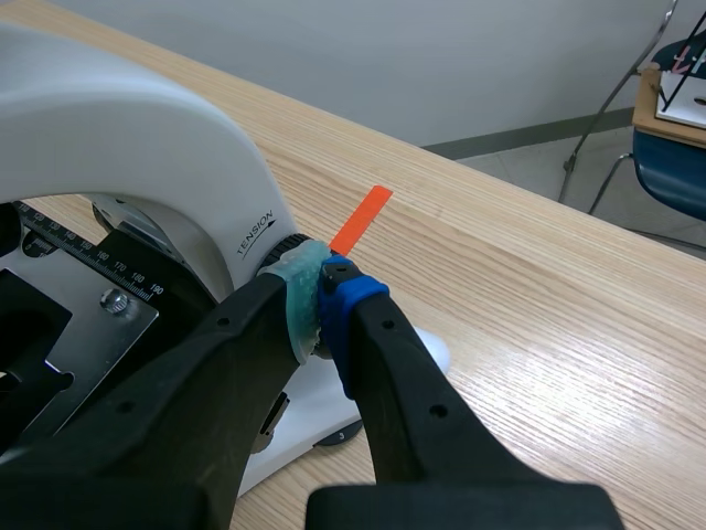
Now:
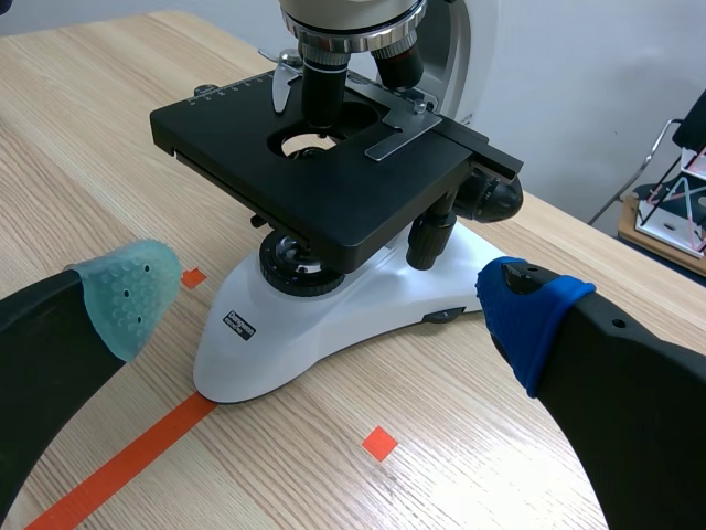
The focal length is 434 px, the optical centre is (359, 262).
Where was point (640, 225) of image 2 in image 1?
[662, 111]
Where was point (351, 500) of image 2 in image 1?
out of view
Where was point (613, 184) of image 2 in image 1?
[631, 49]
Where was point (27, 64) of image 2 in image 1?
out of view
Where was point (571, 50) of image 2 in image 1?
out of view
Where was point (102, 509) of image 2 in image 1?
out of view
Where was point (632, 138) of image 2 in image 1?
out of view
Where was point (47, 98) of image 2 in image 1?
out of view
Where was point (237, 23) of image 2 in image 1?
out of view
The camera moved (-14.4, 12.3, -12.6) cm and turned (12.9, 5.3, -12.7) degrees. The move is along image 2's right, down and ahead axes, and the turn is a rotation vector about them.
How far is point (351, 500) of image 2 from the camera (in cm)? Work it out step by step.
Same point in image 1: out of view, so can't triangulate
Depth ≈ 28.5 cm
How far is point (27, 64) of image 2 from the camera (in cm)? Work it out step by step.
Same point in image 1: out of view, so can't triangulate
Depth ≈ 58.8 cm
